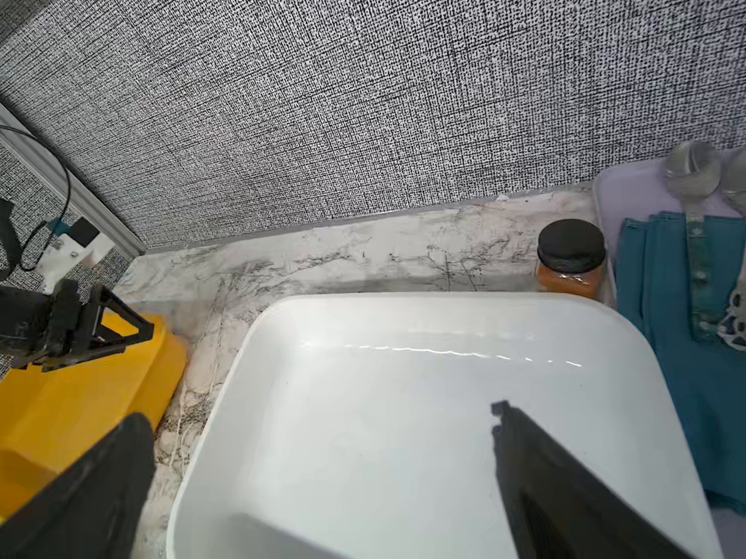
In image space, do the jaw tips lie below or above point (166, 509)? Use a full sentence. In the shot, the jaw tips are above point (166, 509).
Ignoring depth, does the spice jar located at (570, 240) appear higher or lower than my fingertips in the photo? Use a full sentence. In the photo, the spice jar located at (570, 240) appears higher than the fingertips.
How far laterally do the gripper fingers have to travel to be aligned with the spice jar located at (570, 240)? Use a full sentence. With respect to the gripper tips, the lateral displacement of the spice jar located at (570, 240) is 19.2 centimetres right.
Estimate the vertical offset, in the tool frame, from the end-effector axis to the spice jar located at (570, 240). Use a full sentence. The up/down offset of the spice jar located at (570, 240) from the tool axis, in gripper coordinates, is 3.8 centimetres down.
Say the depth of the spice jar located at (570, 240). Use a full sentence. The range from the camera to the spice jar located at (570, 240) is 27.3 centimetres.
